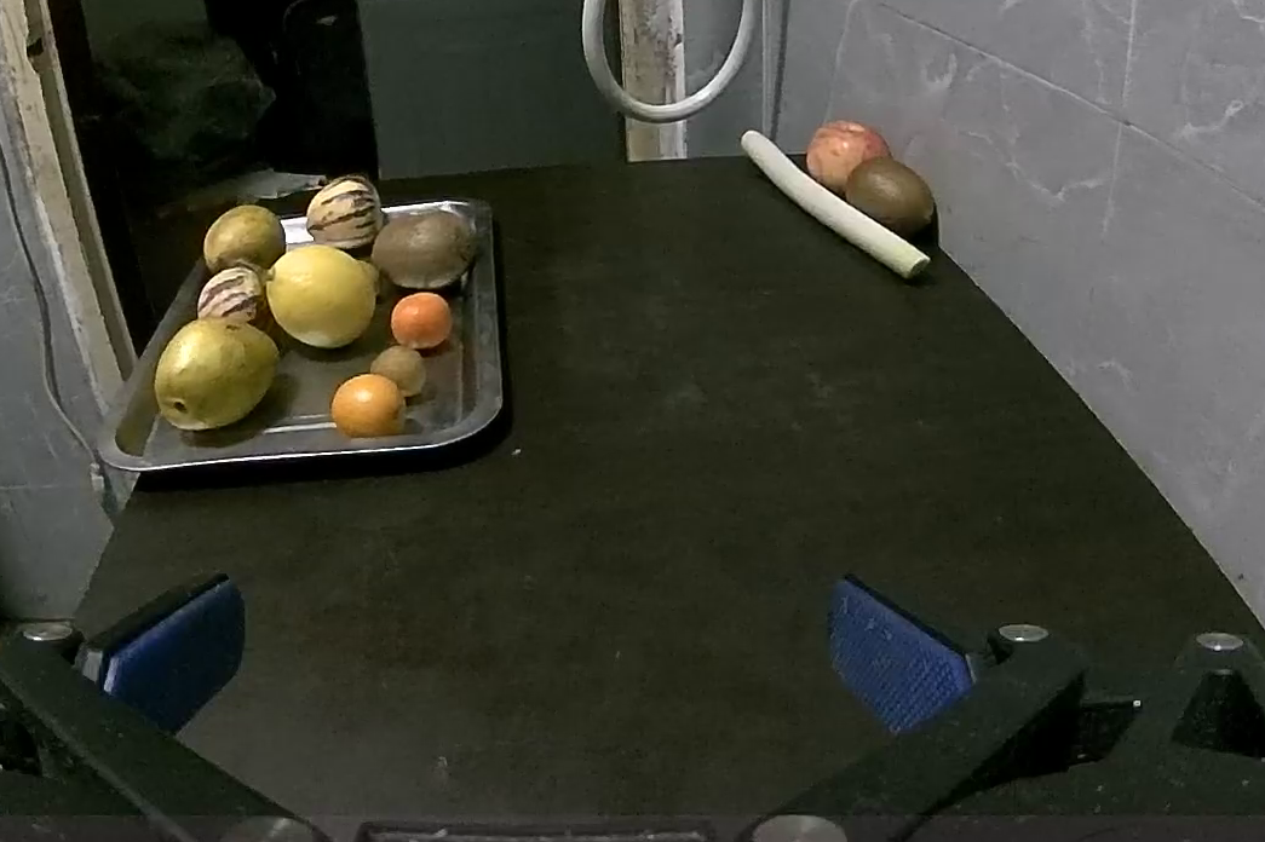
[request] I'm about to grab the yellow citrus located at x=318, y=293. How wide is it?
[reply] around 6.0 cm
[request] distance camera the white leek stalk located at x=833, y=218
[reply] around 58.2 cm
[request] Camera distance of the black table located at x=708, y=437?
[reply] around 41.3 cm
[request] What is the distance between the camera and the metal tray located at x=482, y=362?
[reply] around 45.9 cm
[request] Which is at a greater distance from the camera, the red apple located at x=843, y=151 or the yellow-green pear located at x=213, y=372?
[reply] the red apple
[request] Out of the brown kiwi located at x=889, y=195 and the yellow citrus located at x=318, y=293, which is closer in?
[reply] the yellow citrus
